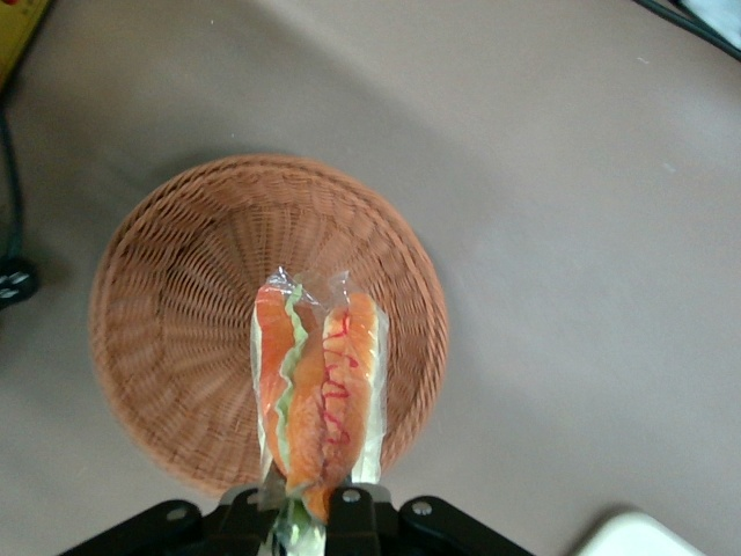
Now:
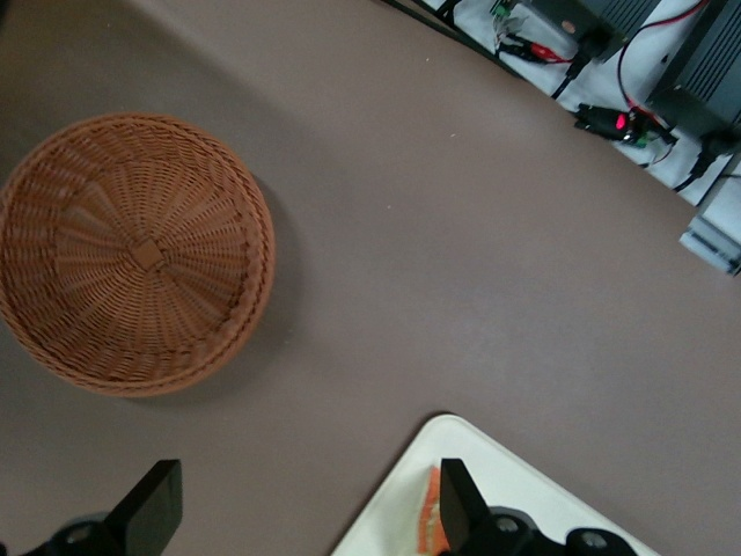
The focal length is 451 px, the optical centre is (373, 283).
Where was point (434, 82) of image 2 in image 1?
[651, 93]
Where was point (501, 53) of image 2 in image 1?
out of view
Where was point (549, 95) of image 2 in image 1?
out of view
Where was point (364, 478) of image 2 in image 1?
out of view
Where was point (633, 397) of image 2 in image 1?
out of view
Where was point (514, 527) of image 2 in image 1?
on the gripper
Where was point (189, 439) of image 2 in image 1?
hidden
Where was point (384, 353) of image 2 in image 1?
[559, 442]
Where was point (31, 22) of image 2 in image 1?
[116, 21]
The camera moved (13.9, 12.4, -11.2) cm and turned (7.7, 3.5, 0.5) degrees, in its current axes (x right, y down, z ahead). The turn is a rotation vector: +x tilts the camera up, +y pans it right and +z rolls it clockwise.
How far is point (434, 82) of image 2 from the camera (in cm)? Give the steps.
Match in image 1: (651, 93)
Lens distortion: small
Without the rotation = (651, 93) rotated by (-7.7, -3.5, -0.5) degrees = (602, 164)
Shift in x = 602 - 434 = 168 px
Pixels from centre = 602 - 373 = 229 px
Depth = (focal length · move right - pixels from centre · move ahead) / shift = (451 · 13.9 - 229 · (-11.2)) / 168 = (6268.9 - (-2564.8)) / 168 = 8833.7 / 168 = 52.6 cm
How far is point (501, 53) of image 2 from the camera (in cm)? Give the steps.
Match in image 1: out of view, so can't triangulate
Estimated depth ≈ 52.2 cm
